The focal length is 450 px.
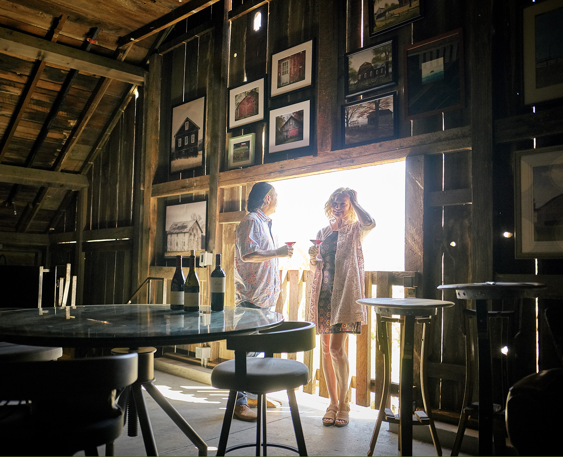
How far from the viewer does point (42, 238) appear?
8367 millimetres

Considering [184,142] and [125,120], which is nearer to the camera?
[184,142]

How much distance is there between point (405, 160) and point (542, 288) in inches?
62.5

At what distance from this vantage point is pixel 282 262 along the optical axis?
4.97m

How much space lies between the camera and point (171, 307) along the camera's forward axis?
260 centimetres

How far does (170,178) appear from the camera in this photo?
5824 mm

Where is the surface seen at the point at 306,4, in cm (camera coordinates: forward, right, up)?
(432, 24, 217)

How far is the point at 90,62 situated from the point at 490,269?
5.25 m

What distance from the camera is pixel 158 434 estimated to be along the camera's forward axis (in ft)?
9.95

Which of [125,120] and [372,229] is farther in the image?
[125,120]

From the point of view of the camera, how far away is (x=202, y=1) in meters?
4.61

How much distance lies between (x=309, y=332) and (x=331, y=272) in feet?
4.42

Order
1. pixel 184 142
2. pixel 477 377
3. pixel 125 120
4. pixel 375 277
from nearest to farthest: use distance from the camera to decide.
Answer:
1. pixel 477 377
2. pixel 375 277
3. pixel 184 142
4. pixel 125 120

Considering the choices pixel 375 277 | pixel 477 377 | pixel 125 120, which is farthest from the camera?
pixel 125 120

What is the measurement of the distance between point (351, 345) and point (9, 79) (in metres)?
5.37

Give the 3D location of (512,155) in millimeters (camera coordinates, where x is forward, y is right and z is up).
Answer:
(2883, 1495, 472)

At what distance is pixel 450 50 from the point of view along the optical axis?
3207mm

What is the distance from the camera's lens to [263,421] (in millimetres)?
2328

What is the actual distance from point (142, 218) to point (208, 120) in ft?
5.71

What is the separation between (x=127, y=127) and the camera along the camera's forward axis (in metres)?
6.70

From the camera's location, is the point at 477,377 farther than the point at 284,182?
No

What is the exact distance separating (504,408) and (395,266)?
2.33 m

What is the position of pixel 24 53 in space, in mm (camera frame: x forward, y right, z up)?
(5246, -3018, 2058)
